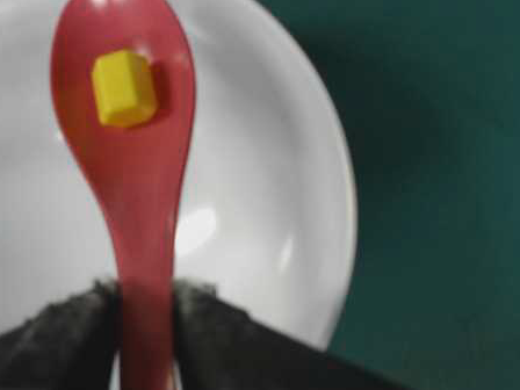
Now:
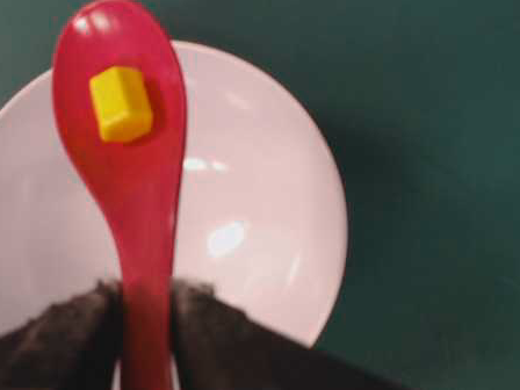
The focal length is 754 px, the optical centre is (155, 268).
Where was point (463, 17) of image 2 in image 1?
out of view
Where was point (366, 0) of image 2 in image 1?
out of view
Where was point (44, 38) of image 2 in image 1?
out of view
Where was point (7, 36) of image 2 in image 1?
out of view
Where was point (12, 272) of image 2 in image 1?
out of view
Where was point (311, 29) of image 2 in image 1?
out of view
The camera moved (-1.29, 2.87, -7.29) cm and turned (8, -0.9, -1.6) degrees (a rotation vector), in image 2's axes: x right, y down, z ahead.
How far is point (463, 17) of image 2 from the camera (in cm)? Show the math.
Match in image 1: out of view, so can't triangulate
Depth by eye ≈ 33.5 cm
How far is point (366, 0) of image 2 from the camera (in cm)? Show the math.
Match in image 1: out of view, so can't triangulate
Depth by eye ≈ 34.4 cm
